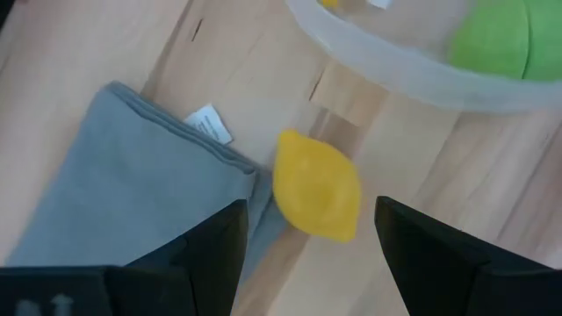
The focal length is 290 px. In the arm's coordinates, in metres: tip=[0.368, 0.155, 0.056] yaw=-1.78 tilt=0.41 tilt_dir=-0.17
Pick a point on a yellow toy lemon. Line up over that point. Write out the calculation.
Yellow toy lemon: pixel (317, 185)
Where the gripper would land: (306, 205)
Gap right in the picture ≈ 0.004 m
Gap up in the picture ≈ 0.009 m
Picture right, in the arm's axes = (cos(yaw), sin(yaw)) = (cos(-1.78), sin(-1.78)) = (-0.208, -0.978)
Picture up, in the arm's axes = (-sin(yaw), cos(yaw)) = (0.978, -0.208)
Move = gap right · picture right + gap up · picture up = 0.004 · (-0.208, -0.978) + 0.009 · (0.978, -0.208) = (0.008, -0.006) m
Goal = tip + move = (0.368, 0.155) + (0.008, -0.006) = (0.376, 0.149) m
Length of the move = √(0.008² + (-0.006)²) = 0.010 m
Already lined up (within 0.02 m)? 0.010 < 0.02, so yes
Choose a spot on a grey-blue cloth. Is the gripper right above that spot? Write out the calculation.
Grey-blue cloth: pixel (149, 176)
Where the gripper would land: (306, 205)
Gap right in the picture ≈ -0.087 m
Gap up in the picture ≈ 0.013 m
Picture right, in the arm's axes = (cos(yaw), sin(yaw)) = (cos(-1.78), sin(-1.78)) = (-0.208, -0.978)
Picture up, in the arm's axes = (-sin(yaw), cos(yaw)) = (0.978, -0.208)
Move = gap right · picture right + gap up · picture up = -0.087 · (-0.208, -0.978) + 0.013 · (0.978, -0.208) = (0.031, 0.082) m
Goal = tip + move = (0.368, 0.155) + (0.031, 0.082) = (0.399, 0.237) m
Length of the move = √(0.031² + 0.082²) = 0.088 m
Lined up (within 0.02 m)? 0.088 ≥ 0.02, so no
